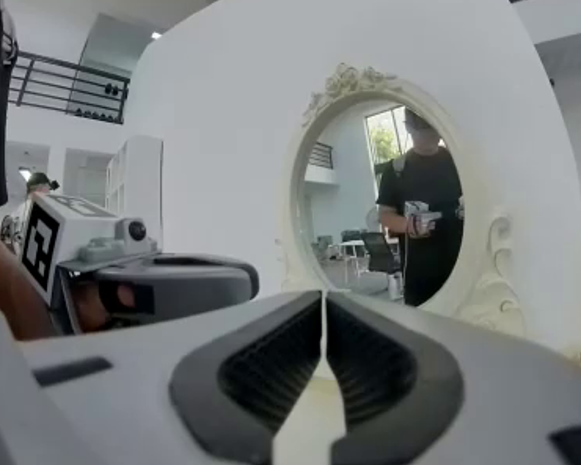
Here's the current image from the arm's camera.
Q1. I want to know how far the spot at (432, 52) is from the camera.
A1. The camera is 39.6 centimeters from the spot at (432, 52).

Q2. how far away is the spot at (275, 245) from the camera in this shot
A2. Depth: 78.1 centimeters.

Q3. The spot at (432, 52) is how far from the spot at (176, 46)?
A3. Looks like 204.7 centimeters.

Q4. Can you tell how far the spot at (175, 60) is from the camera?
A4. About 150.6 centimeters.

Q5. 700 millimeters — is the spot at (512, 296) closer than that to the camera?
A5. yes

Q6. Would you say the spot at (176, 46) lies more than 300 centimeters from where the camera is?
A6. no

